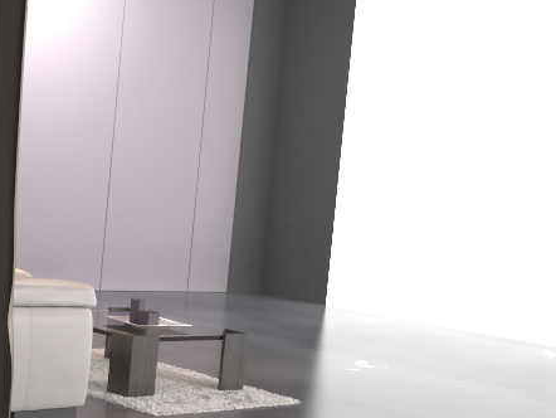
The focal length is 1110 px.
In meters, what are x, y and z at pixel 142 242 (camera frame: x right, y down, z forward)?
(-1.20, 0.30, 9.80)

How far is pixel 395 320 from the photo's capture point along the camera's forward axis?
9487 millimetres

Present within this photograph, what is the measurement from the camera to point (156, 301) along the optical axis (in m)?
9.09

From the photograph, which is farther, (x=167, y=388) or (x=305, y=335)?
(x=305, y=335)

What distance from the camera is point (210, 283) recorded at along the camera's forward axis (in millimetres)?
10418

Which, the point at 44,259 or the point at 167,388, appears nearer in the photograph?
the point at 167,388

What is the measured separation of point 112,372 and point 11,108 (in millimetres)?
3260

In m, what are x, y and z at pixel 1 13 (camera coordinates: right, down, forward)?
(-0.43, -0.30, 1.72)

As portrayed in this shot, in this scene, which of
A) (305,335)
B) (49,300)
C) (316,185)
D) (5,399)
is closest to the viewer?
(5,399)

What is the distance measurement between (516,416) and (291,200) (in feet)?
18.2

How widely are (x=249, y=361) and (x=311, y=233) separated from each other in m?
4.32

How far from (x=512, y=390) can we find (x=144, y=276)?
4450 millimetres

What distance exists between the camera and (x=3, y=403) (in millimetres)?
1718

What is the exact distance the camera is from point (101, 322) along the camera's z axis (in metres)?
5.19

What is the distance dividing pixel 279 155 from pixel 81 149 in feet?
7.55

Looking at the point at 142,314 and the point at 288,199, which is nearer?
the point at 142,314

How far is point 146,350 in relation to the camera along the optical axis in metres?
4.82

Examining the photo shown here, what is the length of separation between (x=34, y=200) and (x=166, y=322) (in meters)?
3.97

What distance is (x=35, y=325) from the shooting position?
4.05 m

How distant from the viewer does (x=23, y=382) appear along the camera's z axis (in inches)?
159

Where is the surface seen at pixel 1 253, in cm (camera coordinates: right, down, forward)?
(-43, 7, 173)

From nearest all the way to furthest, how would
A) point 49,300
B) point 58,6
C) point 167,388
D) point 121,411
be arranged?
point 49,300
point 121,411
point 167,388
point 58,6

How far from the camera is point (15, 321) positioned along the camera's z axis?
3.99 meters
